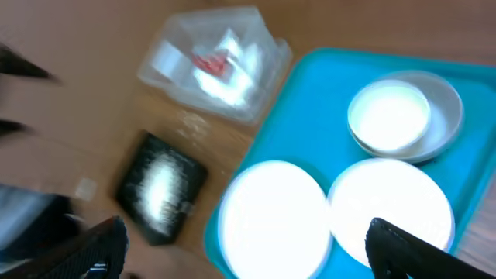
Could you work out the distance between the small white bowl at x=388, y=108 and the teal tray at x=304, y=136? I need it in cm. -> Roughly 16.1 cm.
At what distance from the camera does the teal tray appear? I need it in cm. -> Roughly 41.3 cm.
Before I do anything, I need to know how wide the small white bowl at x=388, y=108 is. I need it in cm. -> Roughly 7.9 cm.
